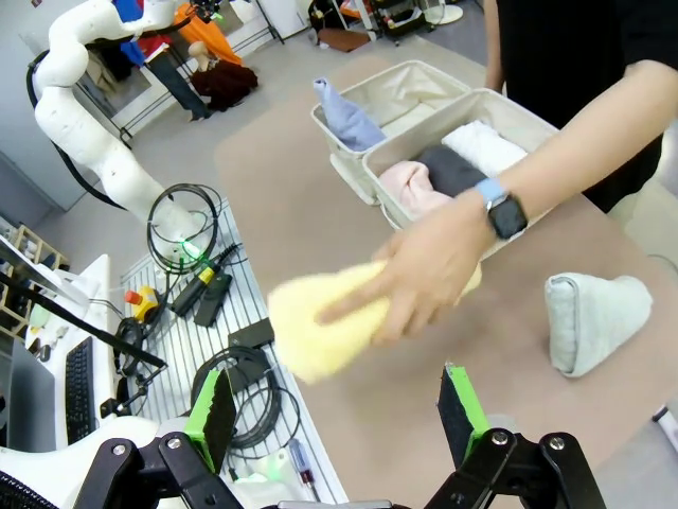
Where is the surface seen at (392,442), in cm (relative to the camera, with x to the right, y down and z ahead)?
(7.5, 25.5, 50.3)

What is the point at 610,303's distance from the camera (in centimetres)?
38.0

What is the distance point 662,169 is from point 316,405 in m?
2.015

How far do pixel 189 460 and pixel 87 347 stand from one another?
1.203m

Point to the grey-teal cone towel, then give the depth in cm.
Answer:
(593, 317), 36.8 cm

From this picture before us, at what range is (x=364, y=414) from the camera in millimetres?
541

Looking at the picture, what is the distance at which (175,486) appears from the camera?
8.9cm

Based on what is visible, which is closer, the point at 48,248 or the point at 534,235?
the point at 534,235

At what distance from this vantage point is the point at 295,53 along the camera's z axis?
3.396 metres

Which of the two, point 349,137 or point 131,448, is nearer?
point 131,448

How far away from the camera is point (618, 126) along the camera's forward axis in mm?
311

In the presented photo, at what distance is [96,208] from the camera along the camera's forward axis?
3.437 metres

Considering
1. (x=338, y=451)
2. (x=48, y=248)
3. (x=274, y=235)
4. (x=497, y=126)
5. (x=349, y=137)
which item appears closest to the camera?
(x=338, y=451)

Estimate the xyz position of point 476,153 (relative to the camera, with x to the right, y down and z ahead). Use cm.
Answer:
(23.4, -18.8, 61.5)

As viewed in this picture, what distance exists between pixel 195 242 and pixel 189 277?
0.344 feet

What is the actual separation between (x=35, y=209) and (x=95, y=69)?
1.939 metres

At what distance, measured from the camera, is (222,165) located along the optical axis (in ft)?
3.436

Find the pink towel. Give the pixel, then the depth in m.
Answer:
[408, 187], 0.615 m

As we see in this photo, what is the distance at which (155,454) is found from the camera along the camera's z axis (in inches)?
3.53
